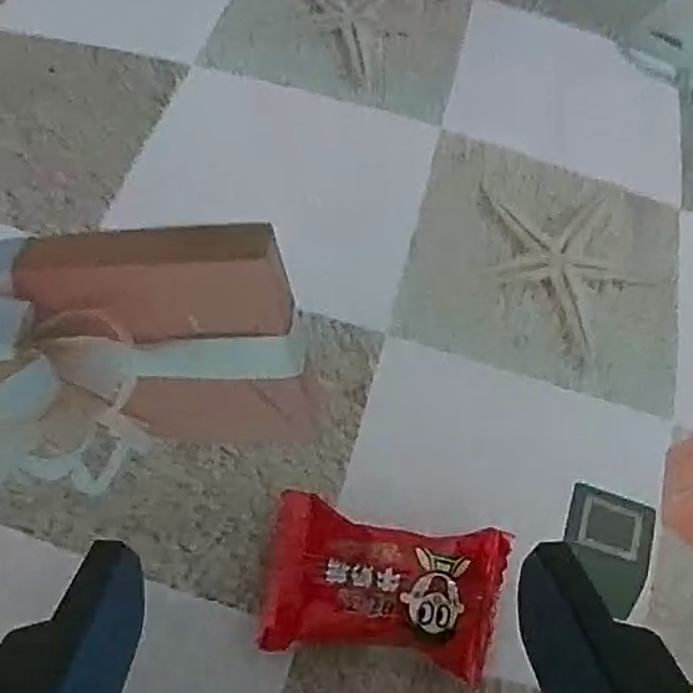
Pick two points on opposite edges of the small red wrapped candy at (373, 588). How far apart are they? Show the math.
Actual size ≈ 4.1 cm
Edges: (263, 567), (495, 612)
Size in pixels = √((495 − 263)² + (612 − 567)²) = 236 px
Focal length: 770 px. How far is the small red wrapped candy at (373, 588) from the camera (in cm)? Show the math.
Depth = focal length × actual size ÷ size in pixels = 770 × 4.1 ÷ 236 = 13.4 cm
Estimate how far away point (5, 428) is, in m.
0.14
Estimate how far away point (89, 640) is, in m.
0.09
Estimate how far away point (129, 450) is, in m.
0.14
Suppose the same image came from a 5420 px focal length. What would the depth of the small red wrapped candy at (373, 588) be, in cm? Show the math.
Depth = focal length × actual size ÷ size in pixels = 5420 × 4.1 ÷ 236 = 94.2 cm
